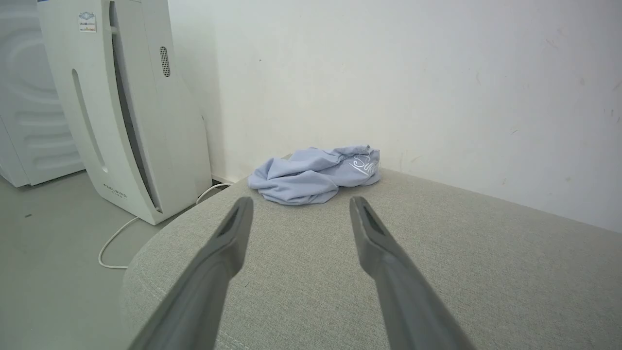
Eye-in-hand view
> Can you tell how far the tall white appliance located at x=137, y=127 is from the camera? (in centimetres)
72 centimetres
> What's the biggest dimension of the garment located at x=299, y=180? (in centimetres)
24 centimetres
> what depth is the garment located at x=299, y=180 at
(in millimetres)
386 millimetres
